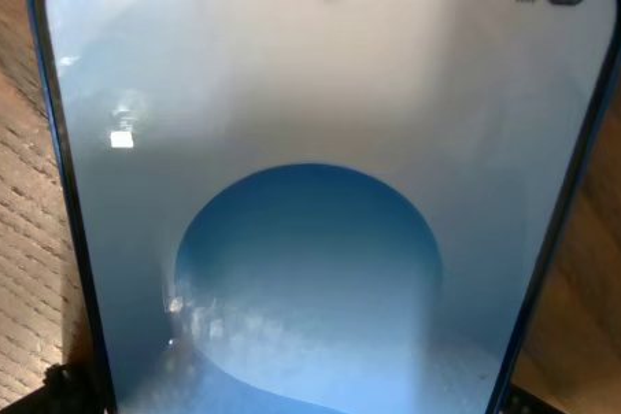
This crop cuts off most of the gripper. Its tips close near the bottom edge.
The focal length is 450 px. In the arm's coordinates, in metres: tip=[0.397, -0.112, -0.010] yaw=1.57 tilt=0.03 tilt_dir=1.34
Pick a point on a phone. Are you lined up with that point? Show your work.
Phone: at (324, 150)
Going straight down, the gripper lands at: (278, 405)
Error right in the picture ≈ 0.007 m
Error up in the picture ≈ 0.056 m
Picture right, in the arm's axes = (cos(yaw), sin(yaw)) = (cos(1.57), sin(1.57)) = (0.001, 1.000)
Picture up, in the arm's axes = (-sin(yaw), cos(yaw)) = (-1.000, 0.001)
Move = error right * picture right + error up * picture up = 0.007 * (0.001, 1.000) + 0.056 * (-1.000, 0.001) = (-0.056, 0.007) m
Target = tip + move = (0.397, -0.112) + (-0.056, 0.007) = (0.341, -0.105) m
Distance to move = sqrt((-0.056)^2 + 0.007^2) = 0.056 m
Lined up (within 0.02 m)? 0.056 >= 0.02, so no
